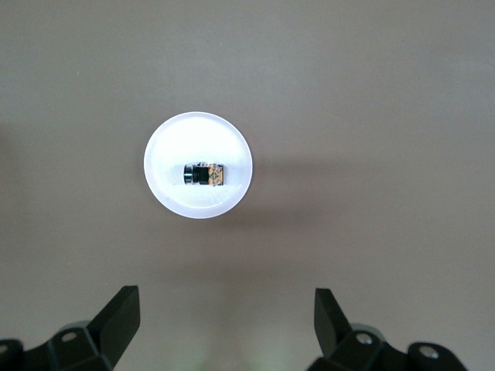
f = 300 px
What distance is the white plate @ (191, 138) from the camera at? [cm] ~51.1 cm.
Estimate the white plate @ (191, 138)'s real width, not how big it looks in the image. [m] ~0.184 m.
